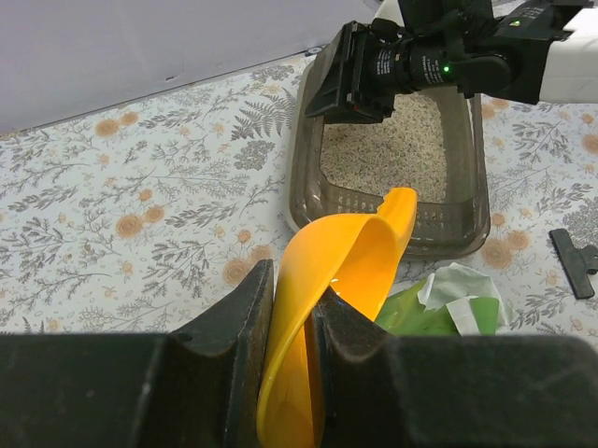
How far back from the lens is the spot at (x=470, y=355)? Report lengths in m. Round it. around 0.03 metres
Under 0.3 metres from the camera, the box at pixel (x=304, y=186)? no
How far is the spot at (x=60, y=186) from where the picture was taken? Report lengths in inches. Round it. around 23 inches
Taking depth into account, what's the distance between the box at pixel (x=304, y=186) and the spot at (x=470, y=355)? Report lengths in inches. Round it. around 17 inches
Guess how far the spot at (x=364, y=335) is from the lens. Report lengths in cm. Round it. around 8 centimetres
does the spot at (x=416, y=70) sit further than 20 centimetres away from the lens yes
